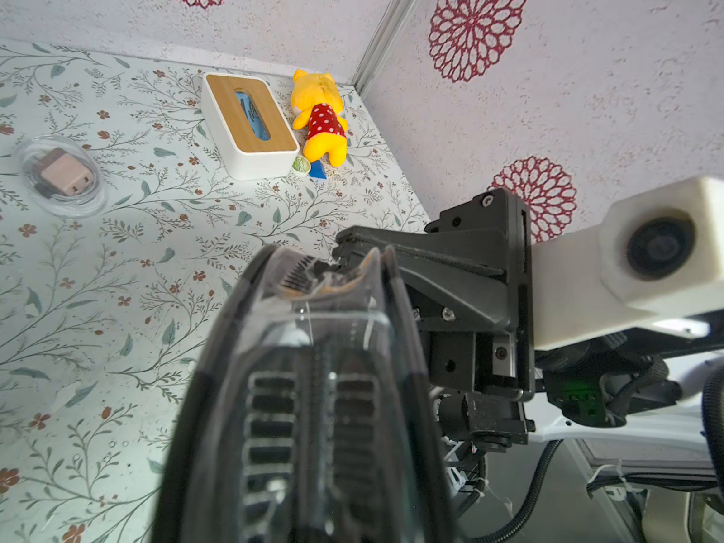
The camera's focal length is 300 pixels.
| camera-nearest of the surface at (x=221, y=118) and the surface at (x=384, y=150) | The surface at (x=221, y=118) |
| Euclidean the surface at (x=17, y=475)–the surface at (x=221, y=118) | 48.6 cm |
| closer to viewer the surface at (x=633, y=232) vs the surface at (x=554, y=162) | The surface at (x=633, y=232) |
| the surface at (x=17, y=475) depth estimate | 25.0 cm |
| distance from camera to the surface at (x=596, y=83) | 55.5 cm |
